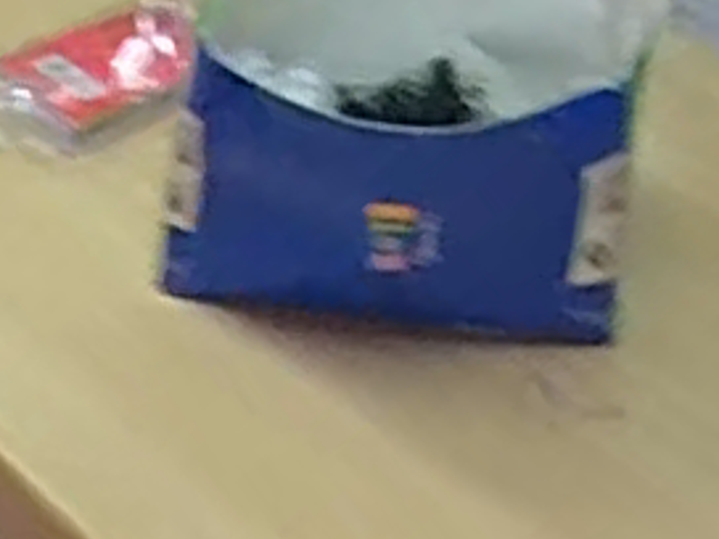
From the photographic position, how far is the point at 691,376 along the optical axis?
0.725 m

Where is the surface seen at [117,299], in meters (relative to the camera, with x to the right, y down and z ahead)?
(-0.116, 0.014, 0.719)

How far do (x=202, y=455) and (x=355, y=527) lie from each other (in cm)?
7.3

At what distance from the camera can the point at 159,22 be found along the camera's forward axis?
0.918m

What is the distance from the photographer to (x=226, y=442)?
0.638 metres

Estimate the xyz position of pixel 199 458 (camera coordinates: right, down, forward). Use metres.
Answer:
(-0.067, 0.079, 0.631)

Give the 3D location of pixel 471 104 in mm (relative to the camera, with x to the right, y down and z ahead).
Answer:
(62, -93, 861)

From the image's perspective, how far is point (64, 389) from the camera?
659 millimetres

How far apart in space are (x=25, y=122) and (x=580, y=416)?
1.135 ft

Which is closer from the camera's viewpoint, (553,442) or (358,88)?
(553,442)

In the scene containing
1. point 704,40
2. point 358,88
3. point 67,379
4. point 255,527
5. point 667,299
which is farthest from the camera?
point 704,40

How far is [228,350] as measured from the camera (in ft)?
2.255

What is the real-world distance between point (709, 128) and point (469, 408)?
0.301 m

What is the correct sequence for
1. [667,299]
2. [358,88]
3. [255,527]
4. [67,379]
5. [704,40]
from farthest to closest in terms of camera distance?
[704,40], [358,88], [667,299], [67,379], [255,527]

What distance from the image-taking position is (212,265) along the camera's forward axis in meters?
0.704

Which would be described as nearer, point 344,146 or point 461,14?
point 344,146

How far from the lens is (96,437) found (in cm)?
63.6

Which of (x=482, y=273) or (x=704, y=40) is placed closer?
(x=482, y=273)

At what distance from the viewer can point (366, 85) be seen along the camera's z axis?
0.855m

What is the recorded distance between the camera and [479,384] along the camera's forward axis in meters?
0.683

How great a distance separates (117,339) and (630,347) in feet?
0.794

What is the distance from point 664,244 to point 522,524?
22.3 cm

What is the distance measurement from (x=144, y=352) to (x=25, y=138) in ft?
0.647
